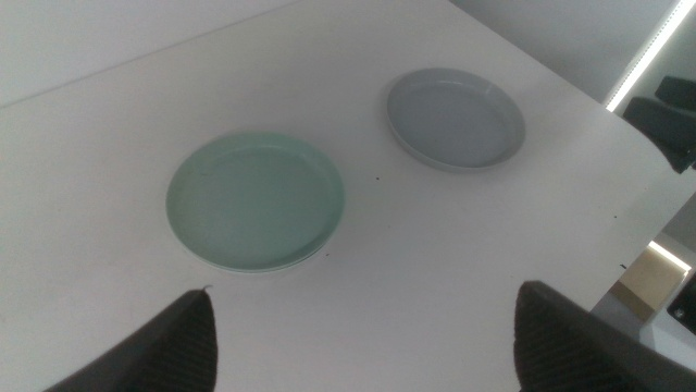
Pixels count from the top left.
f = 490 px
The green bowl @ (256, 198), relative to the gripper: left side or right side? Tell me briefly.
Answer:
I'd say left.
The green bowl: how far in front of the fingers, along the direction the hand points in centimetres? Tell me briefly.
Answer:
Approximately 40.4 cm.
